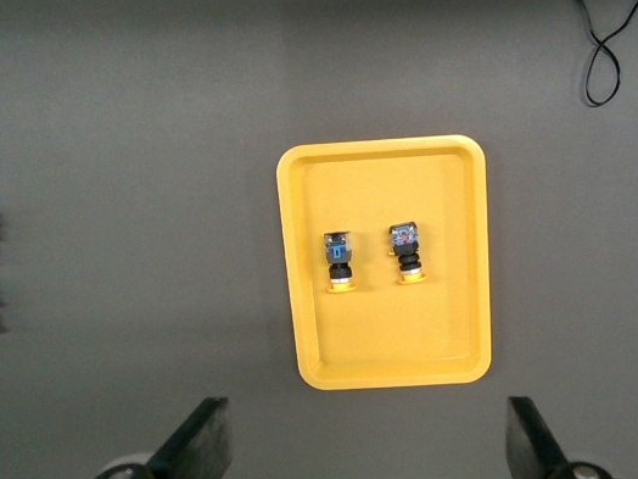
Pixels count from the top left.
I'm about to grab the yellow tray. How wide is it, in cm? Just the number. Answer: 26.3
